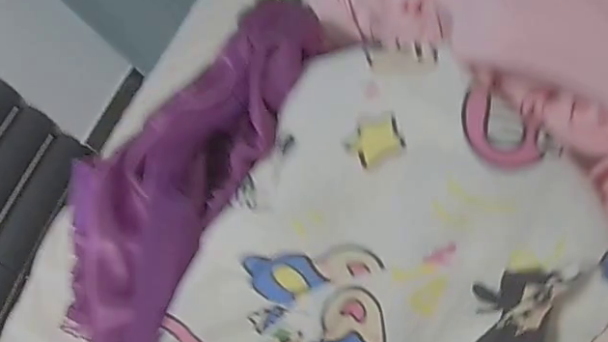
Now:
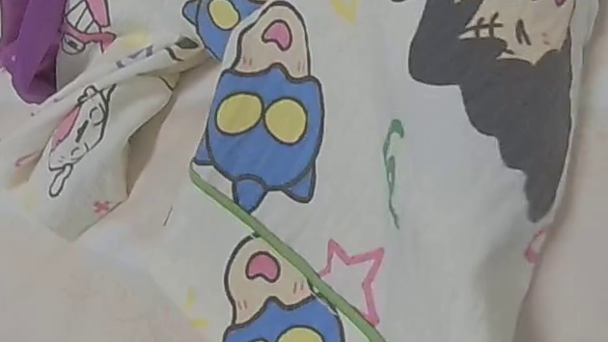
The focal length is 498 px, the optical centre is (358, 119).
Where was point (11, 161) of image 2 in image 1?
out of view
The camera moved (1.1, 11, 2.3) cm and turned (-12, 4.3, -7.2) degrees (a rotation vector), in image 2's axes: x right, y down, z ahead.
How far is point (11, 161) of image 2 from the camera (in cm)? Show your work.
In image 1: out of view, so can't triangulate
Depth by eye ≈ 22.0 cm
